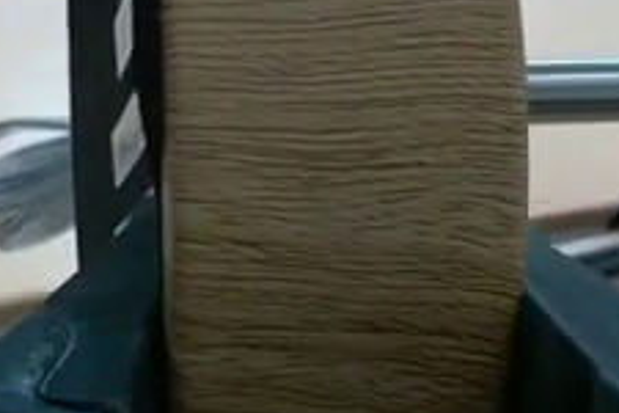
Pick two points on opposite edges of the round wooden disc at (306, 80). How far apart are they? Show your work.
Actual size ≈ 3.4 cm
Endpoints: (163, 93), (522, 61)
Size in the image = √((522 − 163)² + (93 − 61)²) = 360 px
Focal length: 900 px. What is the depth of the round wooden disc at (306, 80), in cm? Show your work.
Depth = focal length × actual size ÷ size in the image = 900 × 3.4 ÷ 360 = 8.5 cm
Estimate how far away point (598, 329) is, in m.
0.071
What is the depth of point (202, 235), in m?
0.079
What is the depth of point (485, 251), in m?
0.081
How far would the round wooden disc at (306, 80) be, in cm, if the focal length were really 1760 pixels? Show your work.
Depth = focal length × actual size ÷ size in the image = 1760 × 3.4 ÷ 360 = 16.6 cm
